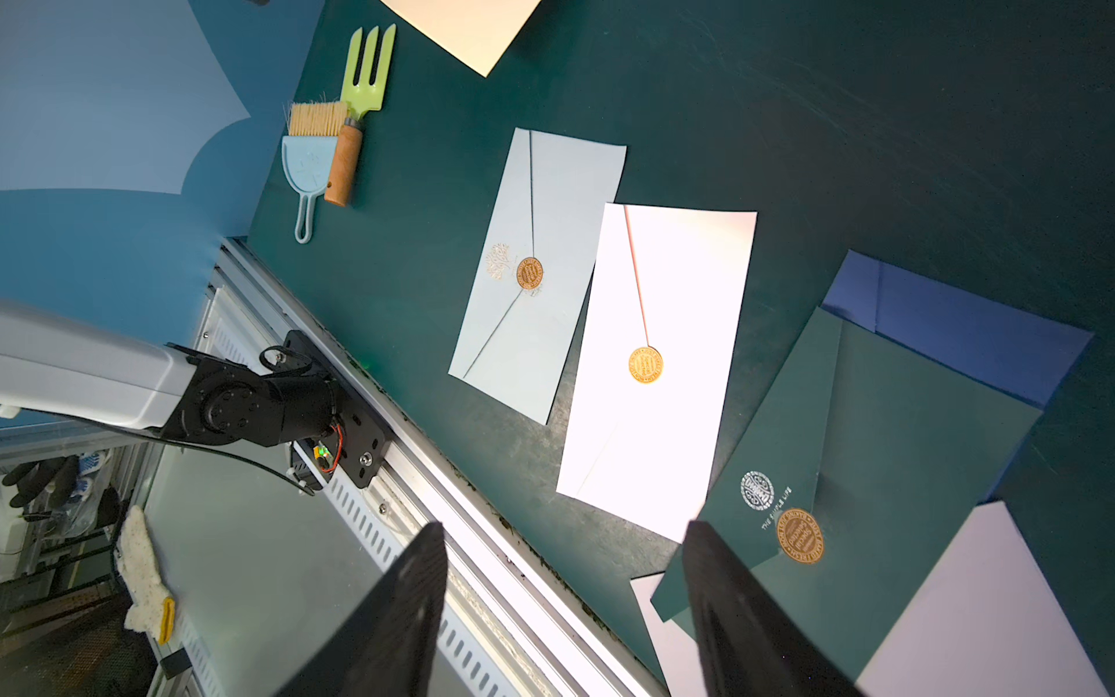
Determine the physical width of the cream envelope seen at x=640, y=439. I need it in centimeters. 10.9 centimeters
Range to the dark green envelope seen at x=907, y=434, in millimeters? 226 millimeters
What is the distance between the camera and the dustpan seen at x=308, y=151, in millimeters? 478 millimeters
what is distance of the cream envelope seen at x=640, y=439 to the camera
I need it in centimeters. 29.4 centimeters
